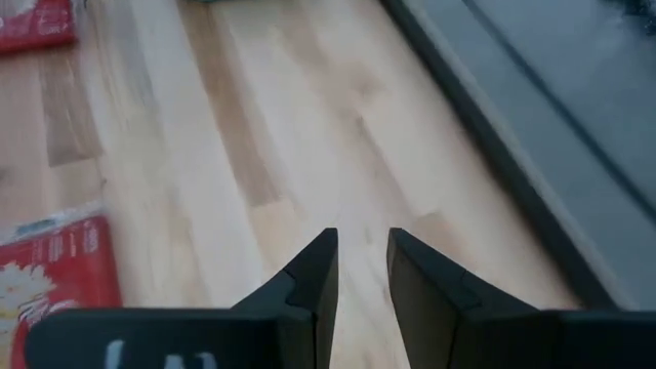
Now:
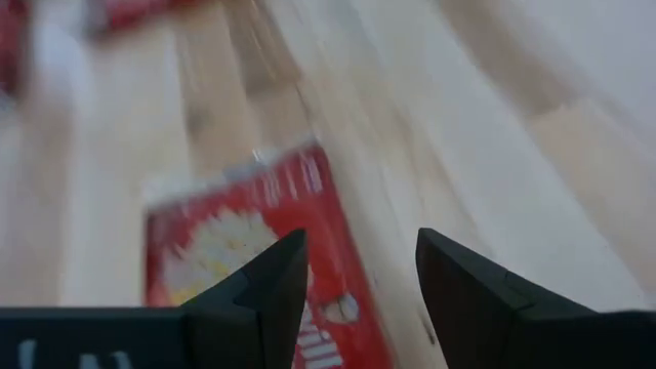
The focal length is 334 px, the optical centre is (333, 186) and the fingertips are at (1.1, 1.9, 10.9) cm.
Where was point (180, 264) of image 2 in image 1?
out of view
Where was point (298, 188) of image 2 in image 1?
[78, 248]
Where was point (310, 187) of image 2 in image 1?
[87, 247]
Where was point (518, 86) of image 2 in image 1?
[250, 184]
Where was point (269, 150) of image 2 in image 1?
[62, 210]
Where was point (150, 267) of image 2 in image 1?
out of view
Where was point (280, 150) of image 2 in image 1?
[72, 211]
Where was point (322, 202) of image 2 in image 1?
[97, 261]
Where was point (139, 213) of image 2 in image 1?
out of view
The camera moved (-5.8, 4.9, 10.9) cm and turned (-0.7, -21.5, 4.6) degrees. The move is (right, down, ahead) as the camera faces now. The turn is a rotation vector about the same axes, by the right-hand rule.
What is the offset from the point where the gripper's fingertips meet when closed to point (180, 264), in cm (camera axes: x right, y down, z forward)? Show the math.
Match in image 1: out of view, so can't triangulate
Depth by eye ≈ 16.1 cm
Right of the camera = (x - centre x) * depth / focal length = (180 - 333) * 16.1 / 334 = -7.4 cm
Down from the camera = (y - centre y) * depth / focal length = (264 - 186) * 16.1 / 334 = 3.8 cm
Offset = (right, down, depth) - fingertips = (-7.4, 3.8, 16.1) - (1.1, 1.9, 10.9) = (-8.5, 1.9, 5.2) cm
Would closing now pinch that exact spot? no
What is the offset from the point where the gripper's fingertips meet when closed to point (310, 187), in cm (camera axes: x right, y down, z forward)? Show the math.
Match in image 1: (87, 247)
Lens distortion: small
Without the rotation = (87, 247) rotated by (0.7, 21.5, -4.6) degrees = (249, 245)
Parallax in x = 249 - 310 = -61 px
Pixels from centre = 249 - 333 = -84 px
Depth = (focal length * move right - pixels from centre * move ahead) / parallax = (334 * (-5.8) - (-84) * 10.9) / (-61) = (-1937.2 - (-915.6)) / (-61) = -1021.6 / (-61) = 16.7 cm
Right of the camera = (x - centre x) * depth / focal length = (310 - 333) * 16.7 / 334 = -1.1 cm
Down from the camera = (y - centre y) * depth / focal length = (187 - 186) * 16.7 / 334 = 0.0 cm
Offset = (right, down, depth) - fingertips = (-1.1, 0.0, 16.7) - (1.1, 1.9, 10.9) = (-2.2, -1.9, 5.8) cm
Would closing now pinch that exact spot? no
